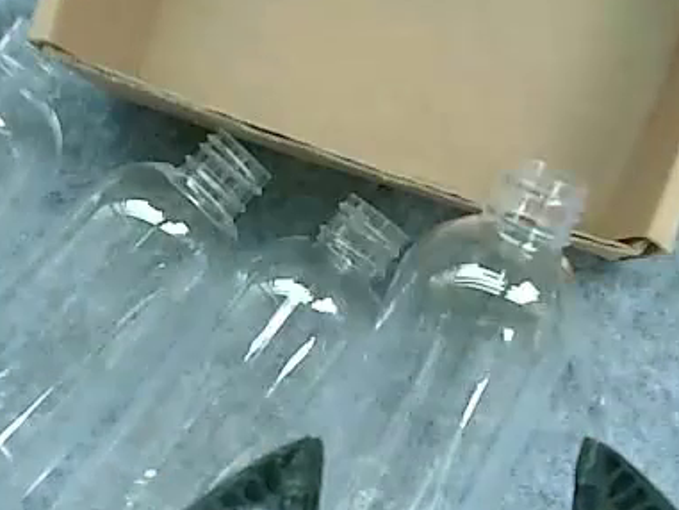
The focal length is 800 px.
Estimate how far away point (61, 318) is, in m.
0.225
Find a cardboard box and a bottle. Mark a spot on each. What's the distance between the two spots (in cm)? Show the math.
Cardboard box: pixel (421, 36), depth ≈ 21.6 cm
Bottle: pixel (466, 355), depth ≈ 17.0 cm
Difference across the image ≈ 8.4 cm
Depth difference = 21.6 − 17.0 = 4.6 cm
Straight-line distance = √(difference across the image² + depth difference²) = √(8.4² + 4.6²) = 9.6 cm
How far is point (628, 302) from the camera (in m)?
0.210
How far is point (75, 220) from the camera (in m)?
0.226
